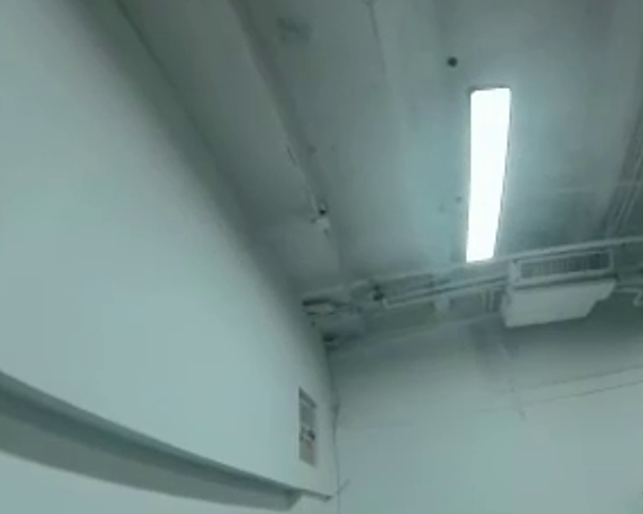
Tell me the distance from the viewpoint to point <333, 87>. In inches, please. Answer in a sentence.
Measured from the camera, point <333, 87> is 84 in away.
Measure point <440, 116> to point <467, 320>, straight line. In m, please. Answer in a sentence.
Measured point to point, point <440, 116> and point <467, 320> are 2.06 m apart.
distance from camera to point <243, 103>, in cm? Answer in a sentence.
The range from the camera to point <243, 103> is 193 cm.
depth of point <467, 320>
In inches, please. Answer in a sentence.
Along the camera's viewing axis, point <467, 320> is 134 in out.
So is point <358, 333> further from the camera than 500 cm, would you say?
No.
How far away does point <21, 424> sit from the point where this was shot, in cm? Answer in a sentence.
From where the picture was taken, point <21, 424> is about 69 cm away.
